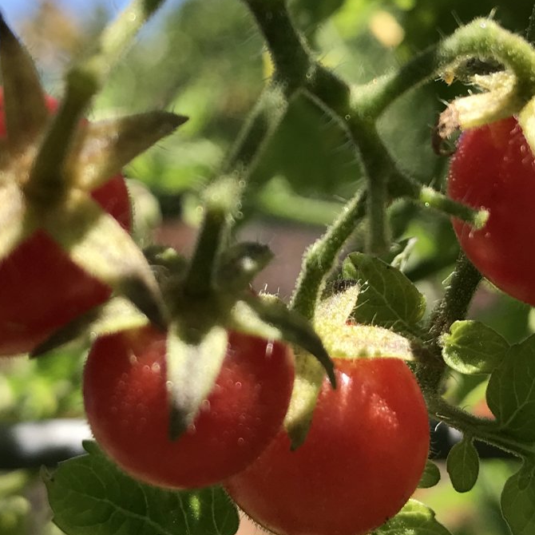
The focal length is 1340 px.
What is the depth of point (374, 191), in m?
0.138
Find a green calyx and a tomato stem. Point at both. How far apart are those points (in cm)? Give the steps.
Green calyx: pixel (45, 180), depth ≈ 11.9 cm
Tomato stem: pixel (445, 321), depth ≈ 14.8 cm
Gap in the image plane ≈ 4.2 cm
Depth gap = 14.8 - 11.9 = 2.9 cm
Distance = √(gap in the image plane² + depth gap²) = √(4.2² + 2.9²) = 5.1 cm
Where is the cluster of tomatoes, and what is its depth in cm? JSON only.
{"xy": [258, 374], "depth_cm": 12.5}
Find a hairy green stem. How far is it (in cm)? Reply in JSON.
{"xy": [325, 256], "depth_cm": 13.8}
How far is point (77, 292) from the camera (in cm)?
12.3
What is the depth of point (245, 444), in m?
0.125
